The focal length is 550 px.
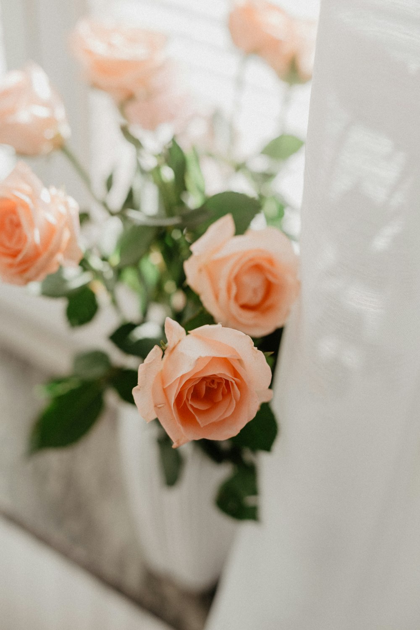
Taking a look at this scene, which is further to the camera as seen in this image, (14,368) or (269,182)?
(14,368)

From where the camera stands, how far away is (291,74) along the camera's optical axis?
1.82 feet

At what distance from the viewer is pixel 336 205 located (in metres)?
0.38

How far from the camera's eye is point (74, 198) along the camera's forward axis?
1048 mm

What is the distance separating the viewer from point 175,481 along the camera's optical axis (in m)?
0.62

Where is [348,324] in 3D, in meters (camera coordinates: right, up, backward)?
(0.10, -0.01, -0.40)

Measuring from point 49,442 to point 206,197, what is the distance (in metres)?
0.30

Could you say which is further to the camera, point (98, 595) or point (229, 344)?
point (98, 595)

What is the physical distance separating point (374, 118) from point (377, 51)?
1.5 inches

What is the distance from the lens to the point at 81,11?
835 mm

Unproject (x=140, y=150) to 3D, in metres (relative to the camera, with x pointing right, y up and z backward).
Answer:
(-0.07, 0.15, -0.52)

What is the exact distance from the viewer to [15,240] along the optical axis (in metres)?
0.41

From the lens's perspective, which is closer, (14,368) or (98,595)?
(98,595)

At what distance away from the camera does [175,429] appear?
1.00ft

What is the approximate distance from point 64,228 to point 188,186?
177mm

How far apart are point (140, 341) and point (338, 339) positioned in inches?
7.2

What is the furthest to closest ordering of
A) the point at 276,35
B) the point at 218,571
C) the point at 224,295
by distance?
the point at 218,571 → the point at 276,35 → the point at 224,295

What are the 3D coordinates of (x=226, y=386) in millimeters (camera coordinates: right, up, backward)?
(9, -40, -308)

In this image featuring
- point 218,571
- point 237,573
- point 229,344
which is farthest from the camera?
point 218,571

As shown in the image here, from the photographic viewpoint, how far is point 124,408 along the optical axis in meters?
0.74

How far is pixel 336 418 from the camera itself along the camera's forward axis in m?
0.45

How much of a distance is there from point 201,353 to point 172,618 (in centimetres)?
78

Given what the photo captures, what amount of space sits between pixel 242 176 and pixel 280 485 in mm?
377
